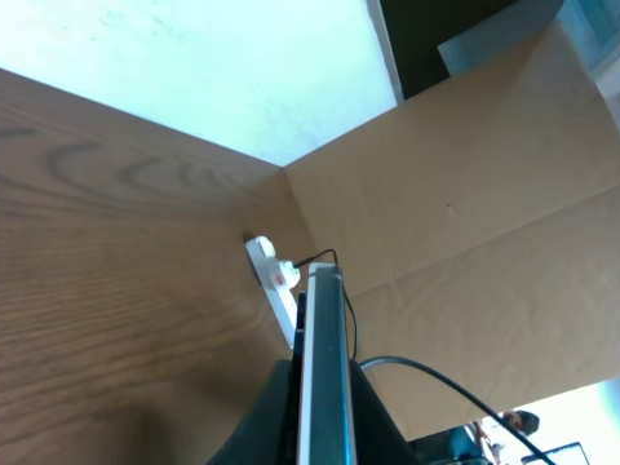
**Question:** distance from camera to the spot at <85, 85>? Measure in inches. No need to be exact. Reply in plain English.
**Answer:** From the viewpoint of this photo, the spot at <85, 85> is 20 inches away.

**Question:** need distance the spot at <85, 85> to the spot at <401, 268>
Measure in inches. No need to be exact. Reply in plain English.
**Answer:** Between the spot at <85, 85> and the spot at <401, 268>, the distance is 32 inches.

**Question:** Estimate the true distance between the spot at <407, 353> and the spot at <10, 83>. Measure in inches. No need to be exact. Reply in plain English.
**Answer:** The distance separating the spot at <407, 353> and the spot at <10, 83> is roughly 38 inches.

**Question:** How far does the camera sit from the spot at <273, 53>? Measure in inches. No need to be exact. Reply in plain English.
**Answer:** Seen from the camera, the spot at <273, 53> lies at a depth of 23 inches.

**Question:** If you measured from the camera, would the spot at <407, 353> or the spot at <189, 79> be closer? Reply in plain English.
**Answer:** Out of the spot at <407, 353> and the spot at <189, 79>, closest to the camera is the spot at <189, 79>.

**Question:** I want to know how far the spot at <10, 83> is from the camera. Measure in inches. No need to be exact. Reply in plain English.
**Answer:** The distance from the camera to the spot at <10, 83> comes out to 17 inches.

